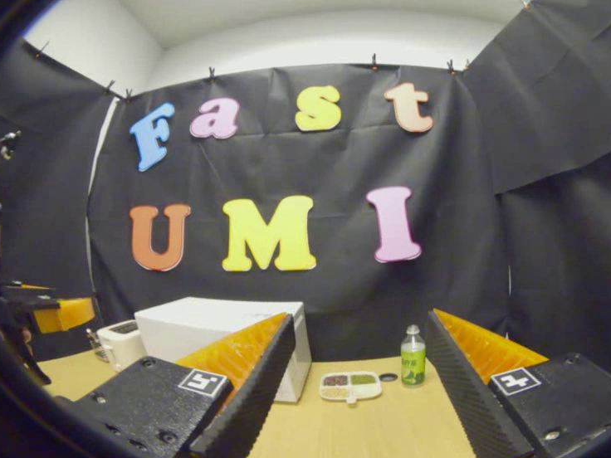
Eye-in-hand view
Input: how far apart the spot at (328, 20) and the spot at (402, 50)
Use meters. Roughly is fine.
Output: It's about 0.72 m.
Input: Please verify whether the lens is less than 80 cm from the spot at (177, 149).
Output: No.
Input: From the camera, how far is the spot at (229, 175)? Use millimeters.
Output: Close to 1030 mm.
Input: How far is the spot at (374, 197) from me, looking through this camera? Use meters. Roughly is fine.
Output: Somewhere near 0.93 m.
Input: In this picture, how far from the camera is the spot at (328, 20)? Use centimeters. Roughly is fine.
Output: Somewhere near 148 cm.
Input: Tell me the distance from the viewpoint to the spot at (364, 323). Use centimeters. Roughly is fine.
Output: Around 87 cm.
